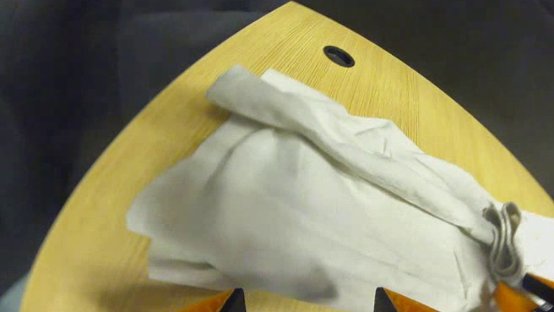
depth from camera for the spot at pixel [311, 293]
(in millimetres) 162 millimetres
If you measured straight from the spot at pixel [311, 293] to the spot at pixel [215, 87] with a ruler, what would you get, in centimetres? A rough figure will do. 18 centimetres
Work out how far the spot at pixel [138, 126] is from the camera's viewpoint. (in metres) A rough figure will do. 0.22 metres
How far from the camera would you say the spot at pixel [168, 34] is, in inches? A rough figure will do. 17 inches
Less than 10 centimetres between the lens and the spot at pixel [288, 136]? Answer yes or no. no
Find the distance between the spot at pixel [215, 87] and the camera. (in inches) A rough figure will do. 8 inches
